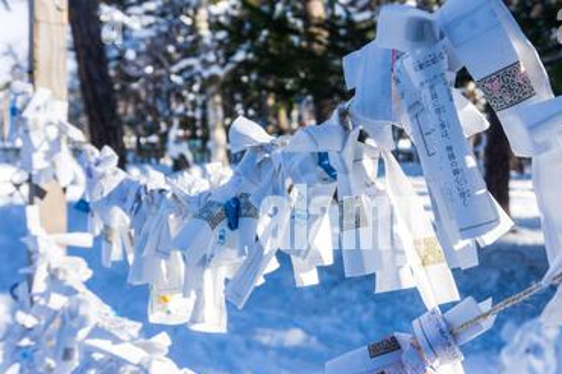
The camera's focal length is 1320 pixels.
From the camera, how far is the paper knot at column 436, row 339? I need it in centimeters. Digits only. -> 110.2
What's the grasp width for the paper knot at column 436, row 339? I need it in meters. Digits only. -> 0.027
